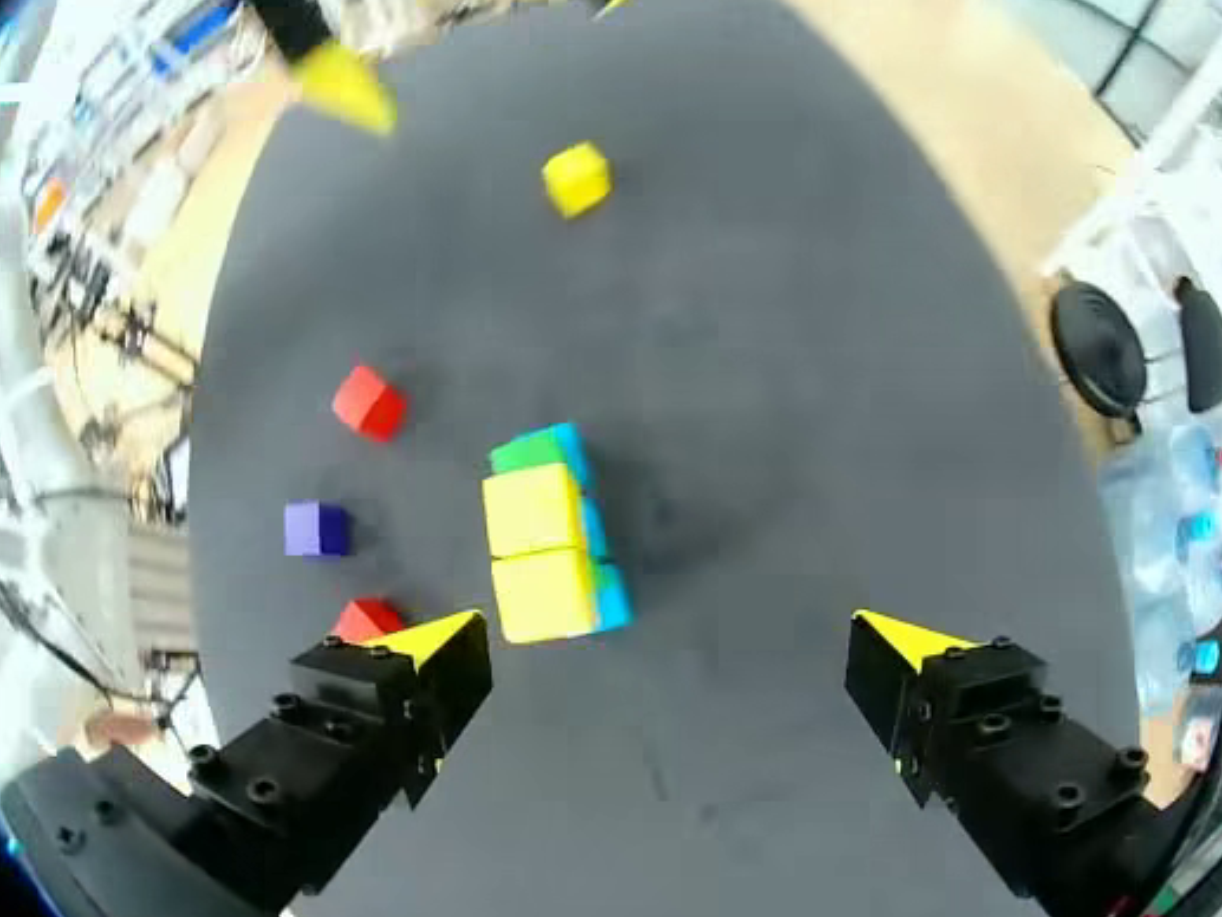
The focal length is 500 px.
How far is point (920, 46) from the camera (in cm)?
161.7
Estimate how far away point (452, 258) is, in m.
0.306
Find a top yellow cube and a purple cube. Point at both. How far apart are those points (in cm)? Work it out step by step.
Top yellow cube: at (533, 506), depth: about 17.3 cm
Purple cube: at (317, 530), depth: about 22.2 cm
Offset in the image plane: about 15.3 cm
Depth offset = 22.2 - 17.3 = 4.9 cm
Total distance = sqrt(offset in the image plane^2 + depth offset^2) = sqrt(15.3^2 + 4.9^2) = 16.1 cm
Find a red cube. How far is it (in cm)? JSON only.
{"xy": [369, 402], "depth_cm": 24.4}
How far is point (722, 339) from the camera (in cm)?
29.2
